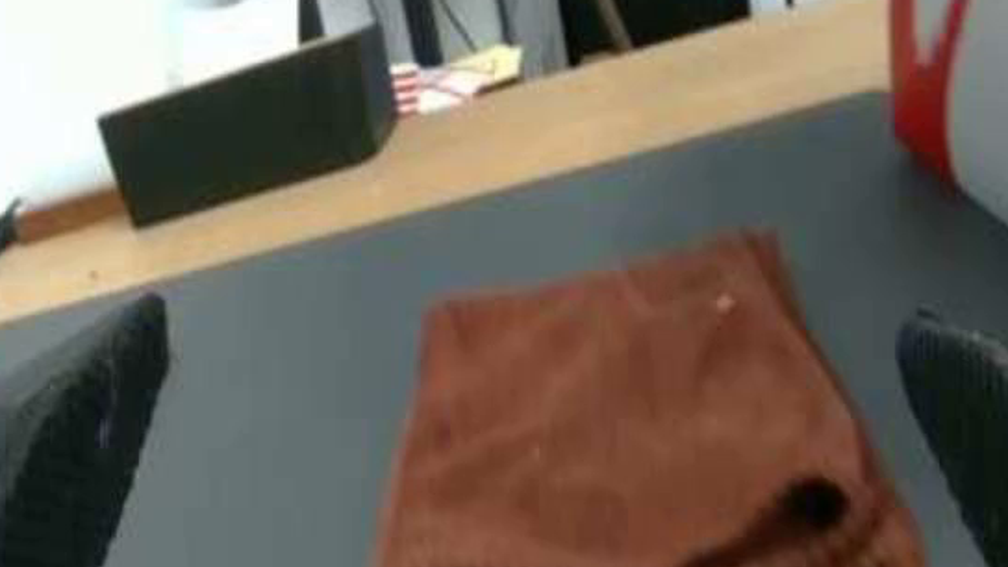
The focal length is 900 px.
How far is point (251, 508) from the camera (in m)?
0.326
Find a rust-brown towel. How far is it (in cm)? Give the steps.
Pixel: (638, 473)
Edges: (395, 471), (886, 482)
Span in pixels = √((886 - 395)² + (482 - 471)²) = 491 px
Real span ≈ 14.2 cm
Depth = focal length · real span / span in pixels = 900 · 14.2 / 491 = 26.0 cm
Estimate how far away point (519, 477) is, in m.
0.264
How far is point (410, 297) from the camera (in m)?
0.446
